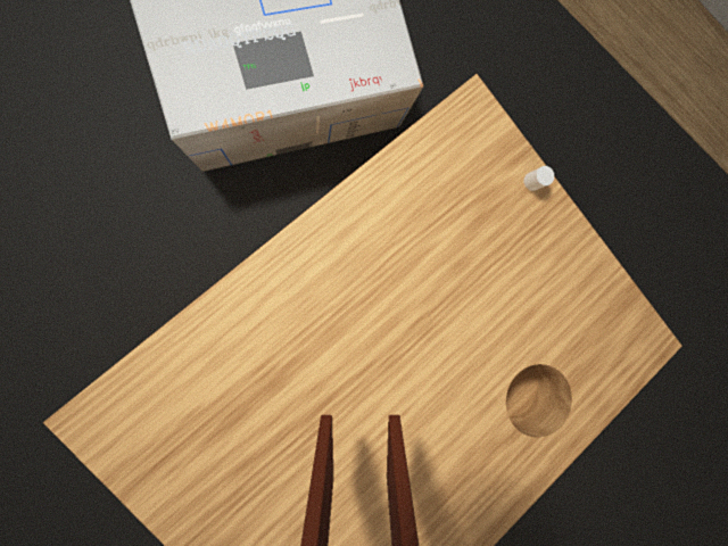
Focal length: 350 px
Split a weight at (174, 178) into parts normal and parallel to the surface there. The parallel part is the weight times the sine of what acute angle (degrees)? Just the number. 0
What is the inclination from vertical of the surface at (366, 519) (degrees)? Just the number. 90
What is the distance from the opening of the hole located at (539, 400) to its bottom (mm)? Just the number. 21
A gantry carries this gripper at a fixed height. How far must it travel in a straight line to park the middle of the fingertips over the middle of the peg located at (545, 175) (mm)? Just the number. 112
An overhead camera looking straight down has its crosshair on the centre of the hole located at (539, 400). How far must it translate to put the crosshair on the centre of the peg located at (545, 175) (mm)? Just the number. 86
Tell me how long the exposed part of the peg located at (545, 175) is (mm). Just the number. 8
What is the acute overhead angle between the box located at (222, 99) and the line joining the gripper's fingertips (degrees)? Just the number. 16
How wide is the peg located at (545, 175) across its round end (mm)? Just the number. 7
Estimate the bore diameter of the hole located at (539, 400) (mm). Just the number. 28
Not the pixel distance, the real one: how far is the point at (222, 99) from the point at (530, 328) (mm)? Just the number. 144
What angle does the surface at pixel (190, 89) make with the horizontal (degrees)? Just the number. 0
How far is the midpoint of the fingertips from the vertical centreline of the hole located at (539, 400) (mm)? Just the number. 75
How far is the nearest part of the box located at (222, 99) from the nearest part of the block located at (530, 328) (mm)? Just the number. 10
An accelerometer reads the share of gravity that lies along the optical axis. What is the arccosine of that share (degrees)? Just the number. 9
